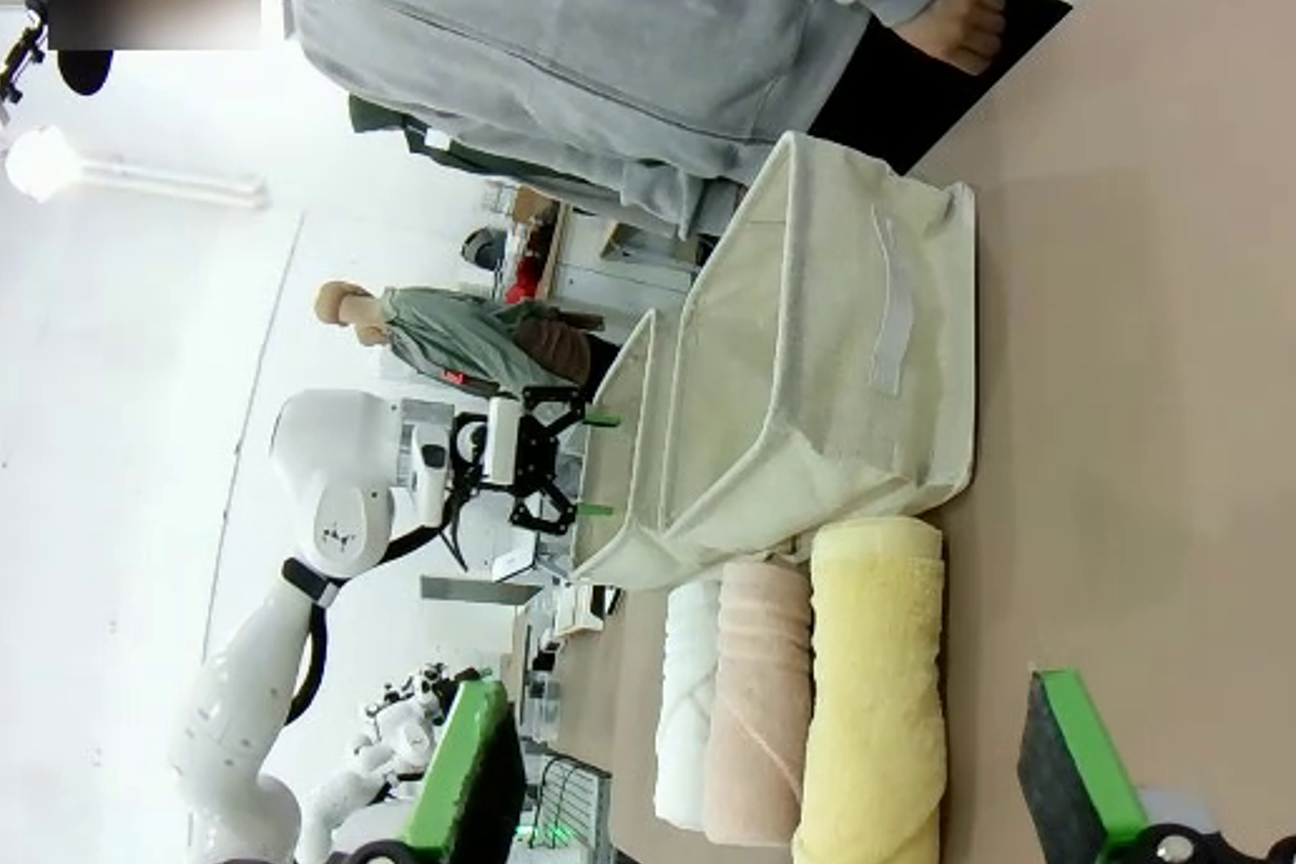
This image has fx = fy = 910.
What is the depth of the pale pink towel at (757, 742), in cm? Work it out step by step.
True size ≈ 20.6 cm
Opposite edges: (748, 844), (773, 566)
Size in the image = √((773 − 748)² + (844 − 566)²) = 279 px
Depth = focal length × true size / size in the image = 910 × 20.6 / 279 = 67.2 cm
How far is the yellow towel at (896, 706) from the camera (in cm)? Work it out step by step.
True size ≈ 7.0 cm
Opposite edges: (818, 701), (941, 709)
Size in the image = √((941 − 818)² + (709 − 701)²) = 123 px
Depth = focal length × true size / size in the image = 910 × 7.0 / 123 = 51.8 cm
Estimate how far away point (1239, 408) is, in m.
0.35
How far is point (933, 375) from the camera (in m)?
0.54
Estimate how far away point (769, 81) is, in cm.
68.9
